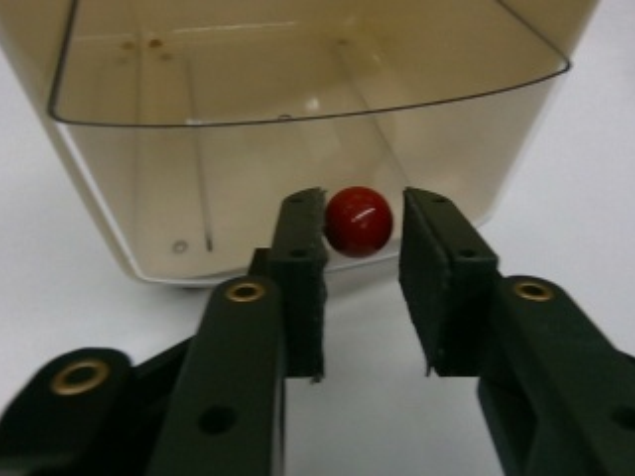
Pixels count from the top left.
- Depth estimate for the surface at (x=159, y=116), please.
- 21 centimeters
- If you stretched a string from the surface at (x=421, y=205) straight to the surface at (x=159, y=116), how long would it be?
- 16 centimeters
- Verify: the surface at (x=610, y=383) has smaller depth from the camera than the surface at (x=8, y=207). Yes or no?
- yes
- The surface at (x=364, y=433) is how far from the camera?
- 13 centimeters
